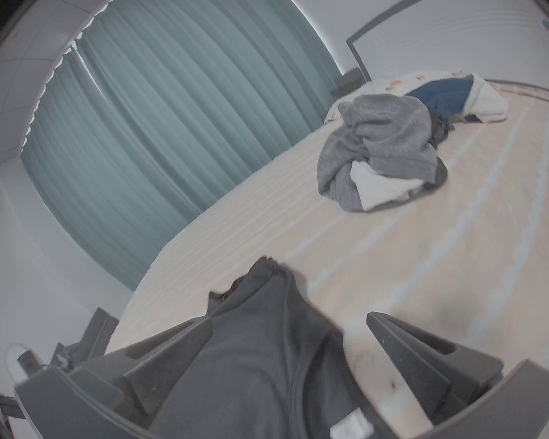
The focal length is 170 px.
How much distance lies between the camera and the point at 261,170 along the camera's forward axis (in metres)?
1.047

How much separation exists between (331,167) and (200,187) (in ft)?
4.367

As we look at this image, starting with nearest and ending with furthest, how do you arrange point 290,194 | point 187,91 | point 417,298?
point 417,298 < point 290,194 < point 187,91

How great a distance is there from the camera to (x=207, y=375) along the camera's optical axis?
0.169 metres

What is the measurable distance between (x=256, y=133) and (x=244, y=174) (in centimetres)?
34.1

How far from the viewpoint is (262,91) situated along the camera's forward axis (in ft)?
3.751

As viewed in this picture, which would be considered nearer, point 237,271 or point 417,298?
point 417,298

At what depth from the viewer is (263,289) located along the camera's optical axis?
0.717 feet

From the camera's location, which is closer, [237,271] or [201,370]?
[201,370]

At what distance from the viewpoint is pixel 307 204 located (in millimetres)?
363

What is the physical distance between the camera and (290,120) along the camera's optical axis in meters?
1.267

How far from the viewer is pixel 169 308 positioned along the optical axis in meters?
0.391

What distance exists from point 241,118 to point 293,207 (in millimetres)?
1157

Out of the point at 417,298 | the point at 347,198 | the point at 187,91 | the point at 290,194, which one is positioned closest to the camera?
the point at 417,298

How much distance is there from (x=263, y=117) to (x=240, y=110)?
0.181m

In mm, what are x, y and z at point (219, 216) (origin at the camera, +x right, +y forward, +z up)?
(-261, 790, 16)

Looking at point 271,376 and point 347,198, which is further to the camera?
point 347,198

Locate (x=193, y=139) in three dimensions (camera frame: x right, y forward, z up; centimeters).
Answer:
(-64.5, 122.7, 63.7)

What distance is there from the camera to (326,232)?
0.841ft

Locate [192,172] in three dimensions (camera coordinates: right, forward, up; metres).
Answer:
(-0.679, 1.334, 0.393)

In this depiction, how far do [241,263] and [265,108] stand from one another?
128.4cm

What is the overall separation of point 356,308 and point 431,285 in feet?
0.251

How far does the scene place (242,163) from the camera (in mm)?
1354
